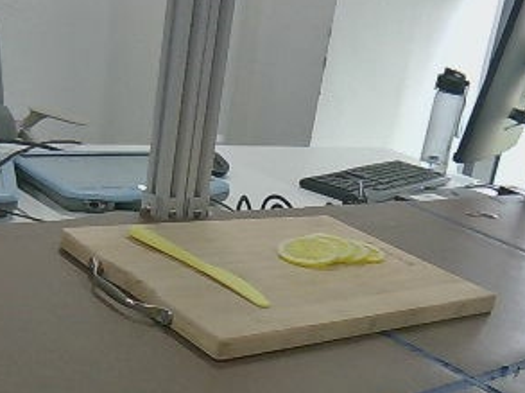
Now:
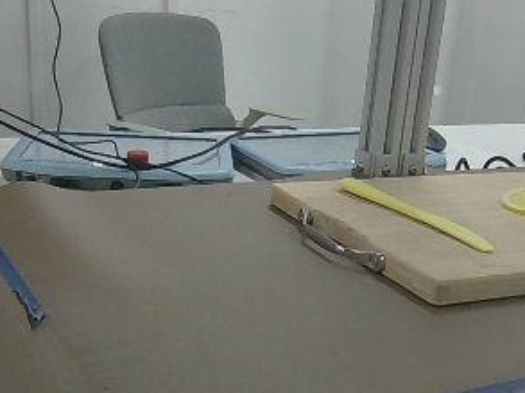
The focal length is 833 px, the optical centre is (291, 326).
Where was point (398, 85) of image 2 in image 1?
[184, 135]
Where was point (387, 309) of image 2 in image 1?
[175, 364]
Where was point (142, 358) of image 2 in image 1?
out of view
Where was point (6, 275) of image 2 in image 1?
out of view
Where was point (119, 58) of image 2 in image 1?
out of view
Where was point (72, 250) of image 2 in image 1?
out of view
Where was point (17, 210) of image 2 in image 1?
out of view
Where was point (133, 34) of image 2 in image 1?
out of view
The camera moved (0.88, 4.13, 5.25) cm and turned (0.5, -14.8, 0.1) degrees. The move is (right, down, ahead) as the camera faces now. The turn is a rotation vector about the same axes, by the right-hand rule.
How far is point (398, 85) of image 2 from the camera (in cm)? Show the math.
Same point in image 1: (184, 135)
Lens distortion: small
With the camera's turn undone = (184, 135) rotated by (-0.5, 14.8, -0.1) degrees = (400, 143)
Disparity in y = 143 - 85 = 58 px
Pixels from centre = 143 - 326 = -183 px
Depth = (focal length × move down - pixels from centre × move ahead) / disparity = (833 × 4.13 - (-183) × 5.25) / 58 = (3440.29 - (-960.75)) / 58 = 4401.04 / 58 = 75.9 cm
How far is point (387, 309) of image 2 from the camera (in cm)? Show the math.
Same point in image 1: (175, 364)
Lens distortion: small
With the camera's turn undone = (175, 364) rotated by (-0.5, 14.8, -0.1) degrees = (391, 371)
Disparity in y = 371 - 309 = 62 px
Pixels from centre = 371 - 326 = 45 px
Depth = (focal length × move down - pixels from centre × move ahead) / disparity = (833 × 4.13 - 45 × 5.25) / 62 = (3440.29 - 236.25) / 62 = 3204.04 / 62 = 51.7 cm
